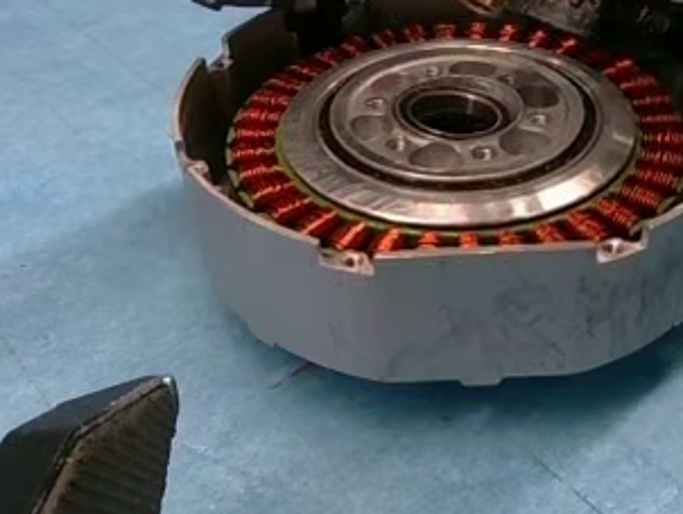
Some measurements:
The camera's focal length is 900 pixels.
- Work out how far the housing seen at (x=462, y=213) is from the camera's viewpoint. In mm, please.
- About 131 mm
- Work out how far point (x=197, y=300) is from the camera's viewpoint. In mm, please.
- About 160 mm
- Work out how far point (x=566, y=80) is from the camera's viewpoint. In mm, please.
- About 155 mm
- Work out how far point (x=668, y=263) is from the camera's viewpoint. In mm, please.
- About 120 mm
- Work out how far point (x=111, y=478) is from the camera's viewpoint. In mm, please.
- About 86 mm
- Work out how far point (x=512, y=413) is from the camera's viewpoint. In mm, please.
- About 136 mm
